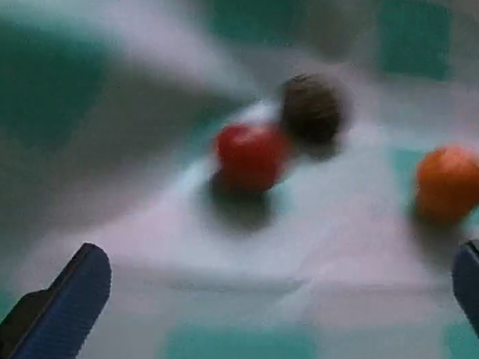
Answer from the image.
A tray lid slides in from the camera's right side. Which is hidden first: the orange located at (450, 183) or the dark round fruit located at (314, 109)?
the orange
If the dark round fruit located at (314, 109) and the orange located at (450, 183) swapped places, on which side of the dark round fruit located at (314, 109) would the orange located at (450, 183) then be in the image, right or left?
left
